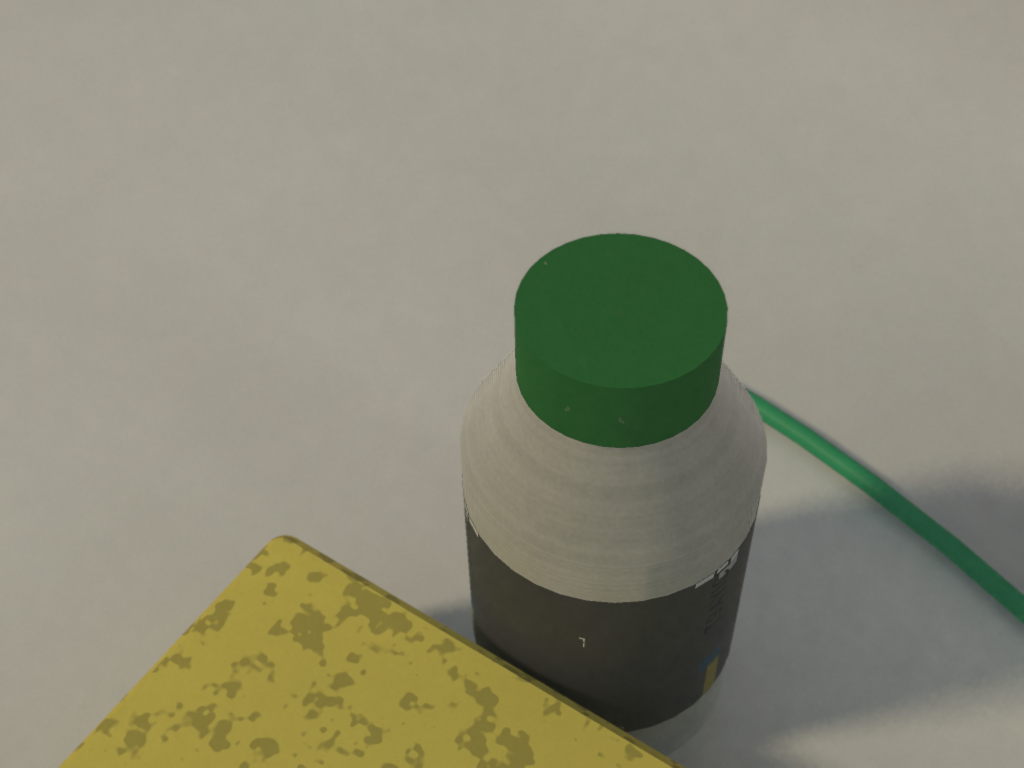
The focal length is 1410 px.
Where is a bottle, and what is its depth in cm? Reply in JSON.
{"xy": [614, 486], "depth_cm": 20.2}
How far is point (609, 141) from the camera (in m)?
0.371
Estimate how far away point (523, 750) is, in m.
0.221
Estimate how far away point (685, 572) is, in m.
0.211
